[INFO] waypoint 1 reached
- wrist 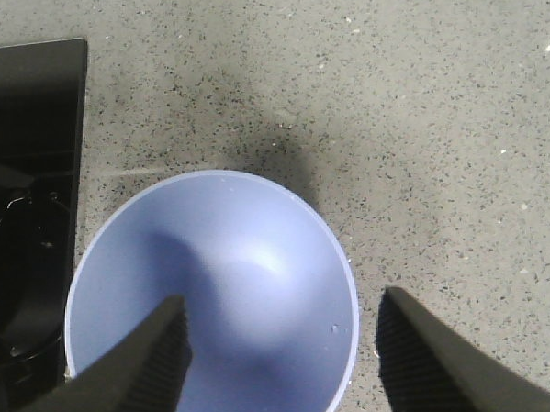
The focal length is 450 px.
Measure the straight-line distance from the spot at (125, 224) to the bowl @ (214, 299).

It comes to 0.076 meters.

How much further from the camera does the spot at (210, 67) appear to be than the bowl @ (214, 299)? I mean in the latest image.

Something like 0.049 meters.

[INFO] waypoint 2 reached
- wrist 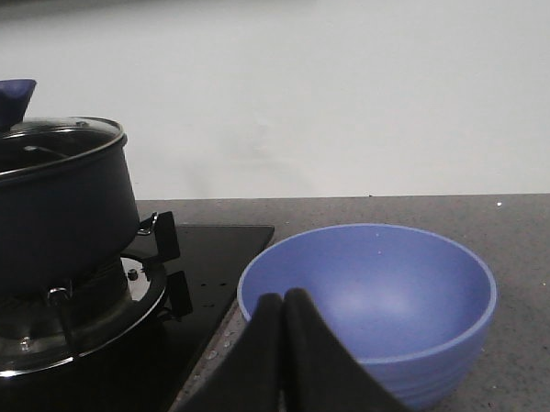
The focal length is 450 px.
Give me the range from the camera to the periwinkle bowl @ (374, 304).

0.338 meters from the camera.

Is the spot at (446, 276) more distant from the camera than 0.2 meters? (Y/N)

Y

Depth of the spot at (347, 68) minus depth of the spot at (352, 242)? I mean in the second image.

0.201 meters more distance.

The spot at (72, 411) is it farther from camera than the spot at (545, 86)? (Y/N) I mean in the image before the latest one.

N

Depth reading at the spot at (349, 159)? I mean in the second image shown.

Close to 0.585 meters.

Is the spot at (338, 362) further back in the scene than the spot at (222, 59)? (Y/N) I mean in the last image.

N

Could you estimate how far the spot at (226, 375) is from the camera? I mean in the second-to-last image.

0.272 meters from the camera.

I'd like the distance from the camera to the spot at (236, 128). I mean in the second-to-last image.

Roughly 0.325 meters from the viewpoint.

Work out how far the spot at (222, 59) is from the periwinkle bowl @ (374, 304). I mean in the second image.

My estimate is 0.375 meters.

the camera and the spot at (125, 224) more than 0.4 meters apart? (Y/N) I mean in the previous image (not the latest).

N

